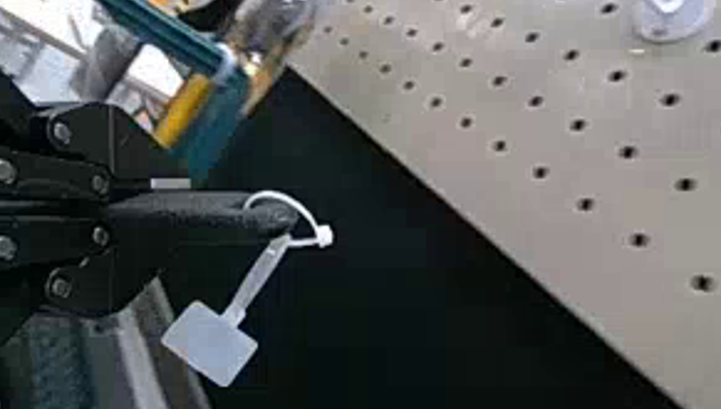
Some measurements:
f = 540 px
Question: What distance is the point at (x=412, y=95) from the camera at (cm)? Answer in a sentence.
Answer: Looking through the camera, the point at (x=412, y=95) is about 33.8 cm away.

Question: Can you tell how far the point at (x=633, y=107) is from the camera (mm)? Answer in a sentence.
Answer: The distance between the lens and the point at (x=633, y=107) is 238 mm.

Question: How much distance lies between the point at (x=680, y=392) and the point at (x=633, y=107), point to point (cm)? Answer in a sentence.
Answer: Taking depth into account, the point at (x=680, y=392) and the point at (x=633, y=107) are 12.5 cm apart.

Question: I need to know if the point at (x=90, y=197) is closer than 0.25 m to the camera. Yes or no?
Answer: Yes.

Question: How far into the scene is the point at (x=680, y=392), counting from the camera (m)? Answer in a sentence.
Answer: The point at (x=680, y=392) appears at a camera distance of 0.189 m.

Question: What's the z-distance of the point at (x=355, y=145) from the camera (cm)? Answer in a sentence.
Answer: The distance between the lens and the point at (x=355, y=145) is 44.4 cm.

